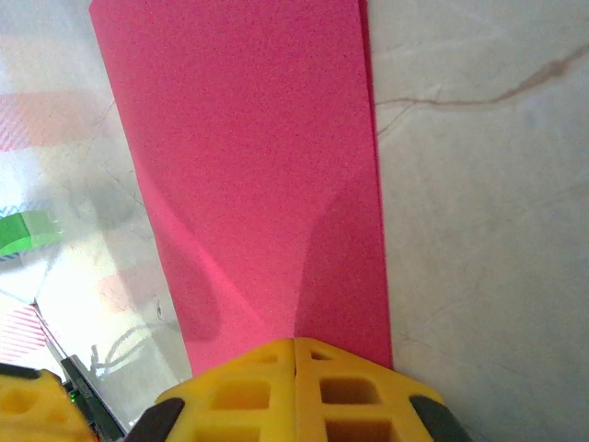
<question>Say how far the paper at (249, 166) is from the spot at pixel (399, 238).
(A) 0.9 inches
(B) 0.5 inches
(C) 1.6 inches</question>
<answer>C</answer>
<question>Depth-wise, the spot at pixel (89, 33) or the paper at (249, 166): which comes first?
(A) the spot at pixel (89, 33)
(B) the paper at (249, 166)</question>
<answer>B</answer>
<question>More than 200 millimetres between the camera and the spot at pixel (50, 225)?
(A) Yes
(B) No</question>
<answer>A</answer>
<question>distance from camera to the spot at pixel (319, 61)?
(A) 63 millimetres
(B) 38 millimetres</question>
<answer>A</answer>
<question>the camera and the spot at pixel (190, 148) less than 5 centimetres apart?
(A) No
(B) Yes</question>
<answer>A</answer>
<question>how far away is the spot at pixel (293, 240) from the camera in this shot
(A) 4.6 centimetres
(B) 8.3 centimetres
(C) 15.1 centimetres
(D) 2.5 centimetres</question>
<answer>B</answer>
